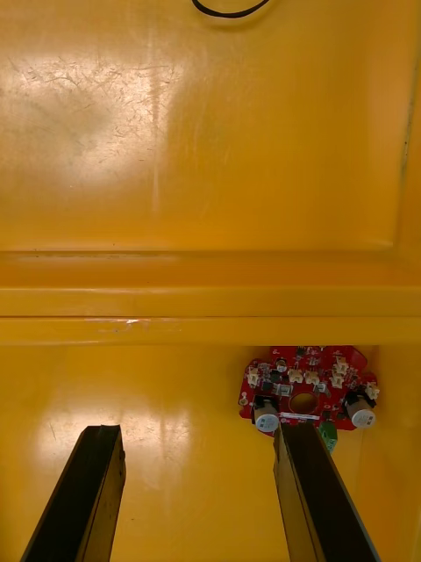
Would you say point (x=212, y=318) or point (x=221, y=496) is farther from the camera?
point (x=221, y=496)

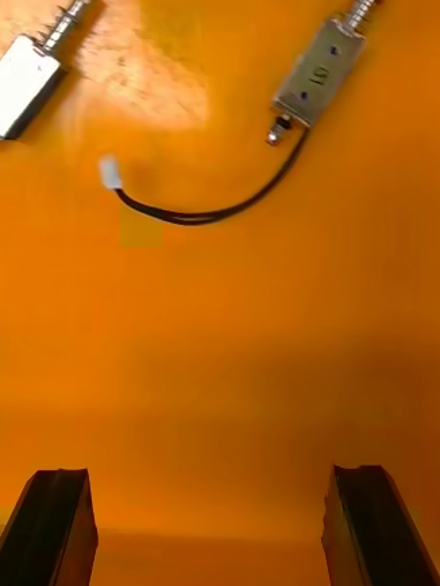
Would you say point (x=266, y=225) or point (x=100, y=478) is farther from the camera?
point (x=100, y=478)

